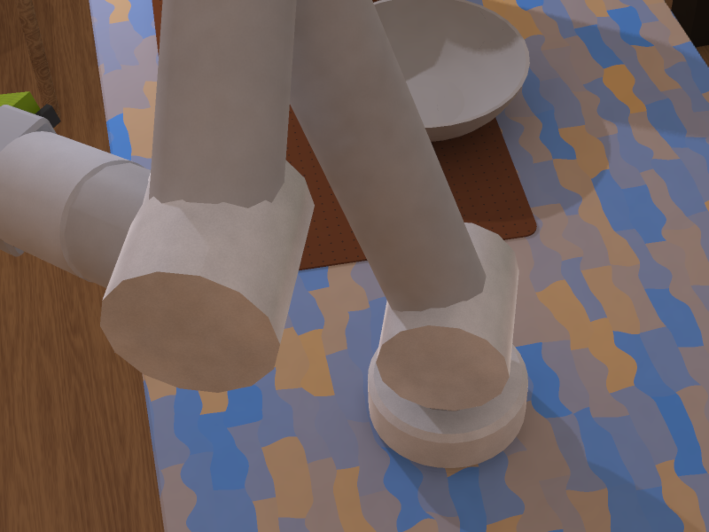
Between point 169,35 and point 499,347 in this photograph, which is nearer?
point 169,35

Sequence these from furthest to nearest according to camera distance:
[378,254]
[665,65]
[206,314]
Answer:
[665,65], [378,254], [206,314]

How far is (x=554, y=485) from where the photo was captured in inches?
32.56

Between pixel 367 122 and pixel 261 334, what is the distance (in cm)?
15.8

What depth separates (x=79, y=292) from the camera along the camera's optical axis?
2119 mm

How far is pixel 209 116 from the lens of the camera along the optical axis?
0.563 m

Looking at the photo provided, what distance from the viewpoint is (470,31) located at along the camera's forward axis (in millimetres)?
1101

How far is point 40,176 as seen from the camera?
2.073ft

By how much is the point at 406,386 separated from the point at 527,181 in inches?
11.18

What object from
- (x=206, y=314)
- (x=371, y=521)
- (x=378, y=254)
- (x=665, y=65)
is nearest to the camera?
(x=206, y=314)

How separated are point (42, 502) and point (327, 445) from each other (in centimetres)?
109.9

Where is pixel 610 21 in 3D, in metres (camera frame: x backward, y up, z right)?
(-1.156, 0.215, 0.225)

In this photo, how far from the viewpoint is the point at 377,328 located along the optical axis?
3.021ft

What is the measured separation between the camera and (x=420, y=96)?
3.559 ft

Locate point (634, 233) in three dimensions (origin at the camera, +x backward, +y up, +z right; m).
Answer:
(-0.976, 0.024, 0.209)

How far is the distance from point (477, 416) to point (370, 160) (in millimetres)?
215

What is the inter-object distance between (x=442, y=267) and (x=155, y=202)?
218 mm

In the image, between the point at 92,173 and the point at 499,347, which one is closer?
the point at 92,173

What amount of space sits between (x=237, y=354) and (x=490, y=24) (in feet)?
1.955

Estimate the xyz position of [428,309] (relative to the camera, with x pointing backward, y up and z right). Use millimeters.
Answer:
(-758, -25, 43)

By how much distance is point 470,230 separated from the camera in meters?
0.800

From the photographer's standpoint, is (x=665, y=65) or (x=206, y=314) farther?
(x=665, y=65)

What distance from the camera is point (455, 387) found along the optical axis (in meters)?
0.786
